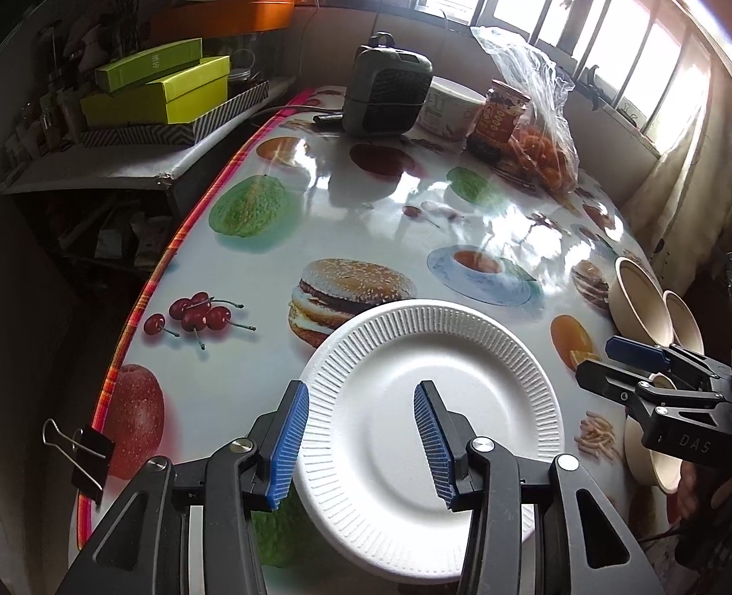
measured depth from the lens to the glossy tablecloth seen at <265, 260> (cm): 22
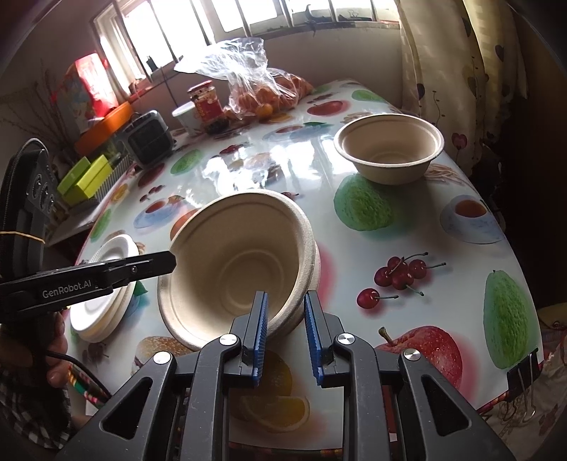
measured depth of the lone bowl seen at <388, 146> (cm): 25
